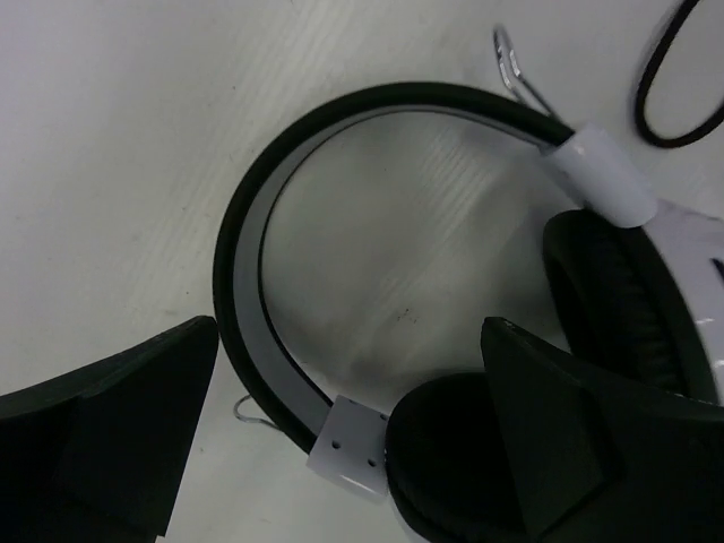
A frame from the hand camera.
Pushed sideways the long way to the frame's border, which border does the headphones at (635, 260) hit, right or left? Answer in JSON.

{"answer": "left"}

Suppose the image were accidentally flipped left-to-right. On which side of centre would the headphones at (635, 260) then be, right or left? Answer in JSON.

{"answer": "left"}

